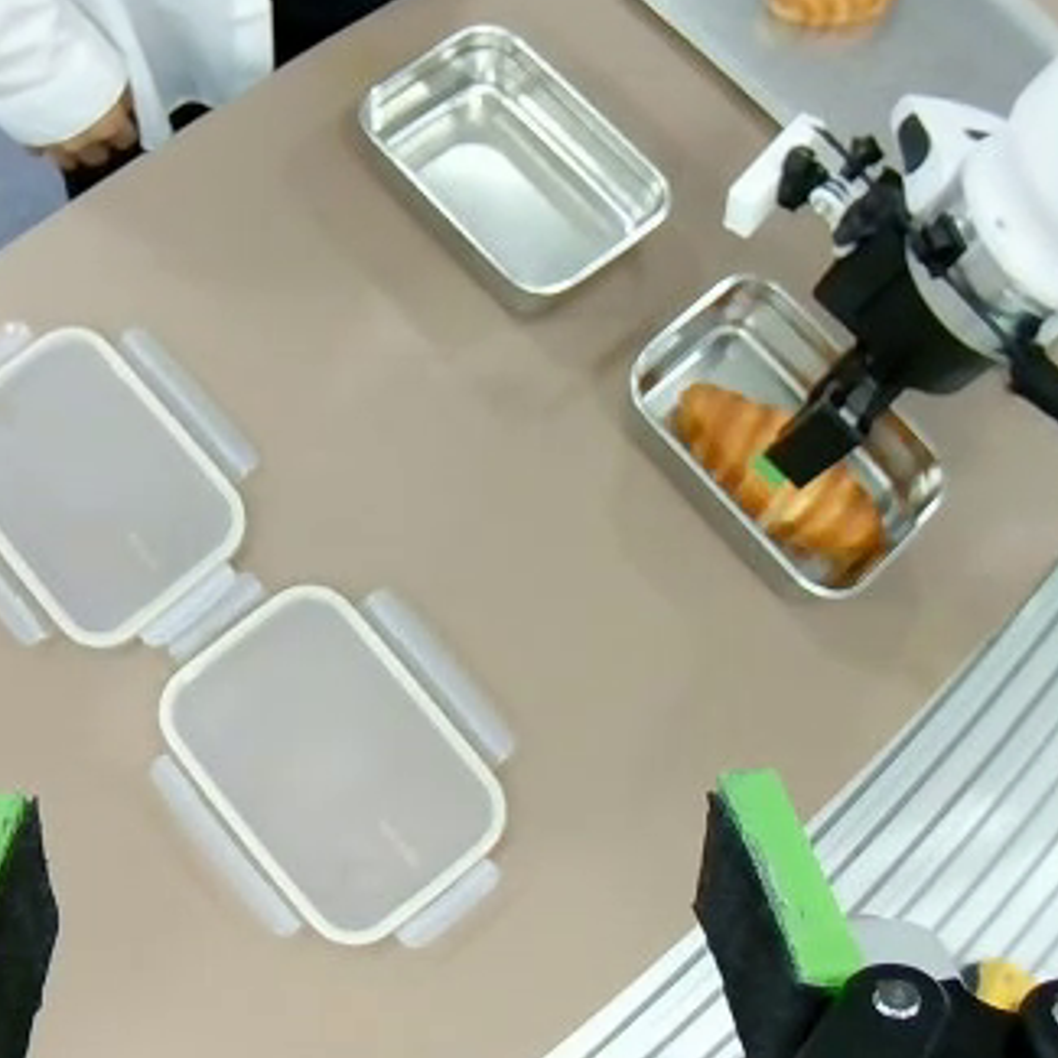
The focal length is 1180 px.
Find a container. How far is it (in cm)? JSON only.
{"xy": [532, 190], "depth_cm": 76.1}
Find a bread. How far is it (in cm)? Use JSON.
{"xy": [821, 519], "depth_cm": 66.1}
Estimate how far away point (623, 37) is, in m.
0.807
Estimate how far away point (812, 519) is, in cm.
66.2
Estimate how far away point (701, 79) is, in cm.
79.8
